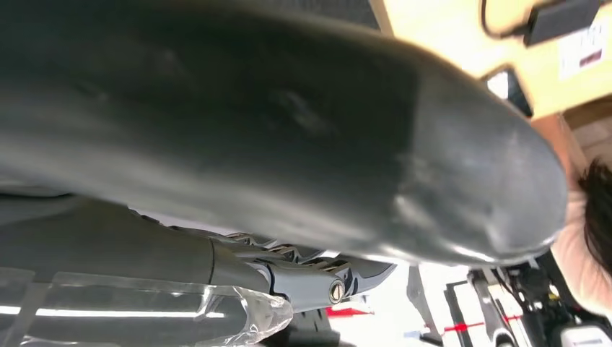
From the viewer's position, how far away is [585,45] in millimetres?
419

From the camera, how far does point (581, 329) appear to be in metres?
1.42

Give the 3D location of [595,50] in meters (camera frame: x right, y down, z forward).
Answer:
(0.388, -0.163, 0.428)

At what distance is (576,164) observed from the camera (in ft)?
2.25

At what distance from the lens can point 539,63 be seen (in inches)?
17.20

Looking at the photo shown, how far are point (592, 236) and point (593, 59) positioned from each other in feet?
1.31

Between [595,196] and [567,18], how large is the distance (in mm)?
462

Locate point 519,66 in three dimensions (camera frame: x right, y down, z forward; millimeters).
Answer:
(292, -146, 437)

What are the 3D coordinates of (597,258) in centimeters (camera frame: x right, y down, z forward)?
(58.7, 17.2, 64.3)

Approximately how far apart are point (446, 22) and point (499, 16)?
2.46 inches

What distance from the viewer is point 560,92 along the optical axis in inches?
18.84

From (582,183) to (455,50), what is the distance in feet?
1.66

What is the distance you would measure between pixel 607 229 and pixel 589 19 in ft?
1.54

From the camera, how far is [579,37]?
0.41m

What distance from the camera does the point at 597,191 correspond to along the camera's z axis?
65.2 centimetres

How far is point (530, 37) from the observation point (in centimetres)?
38.6

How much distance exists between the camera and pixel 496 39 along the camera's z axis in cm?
40.1
